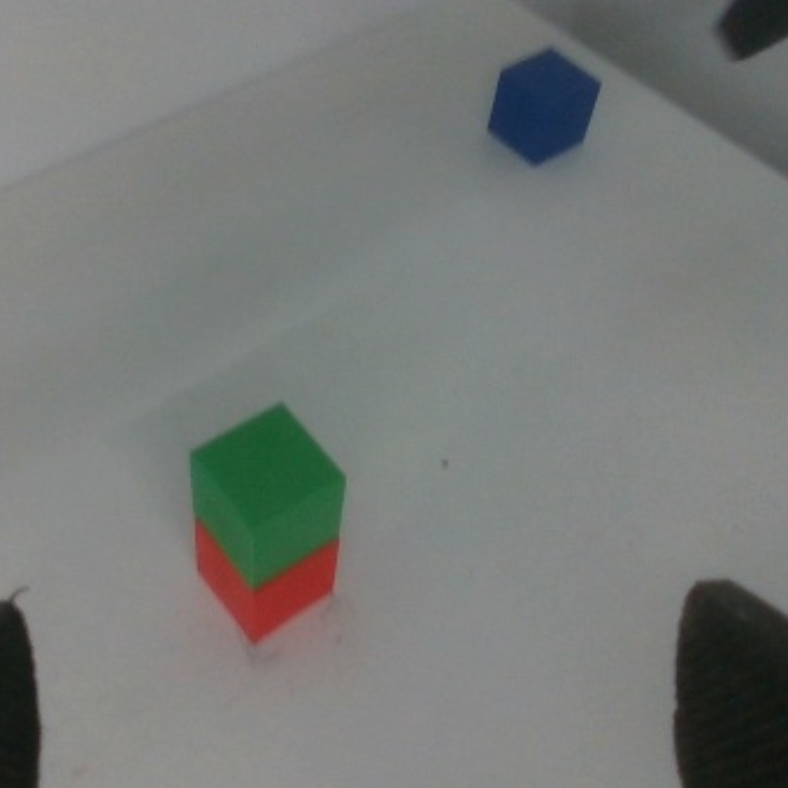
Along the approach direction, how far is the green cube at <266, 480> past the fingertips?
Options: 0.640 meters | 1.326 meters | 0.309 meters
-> 0.309 meters
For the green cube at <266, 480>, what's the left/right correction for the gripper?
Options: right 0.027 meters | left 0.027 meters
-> left 0.027 meters
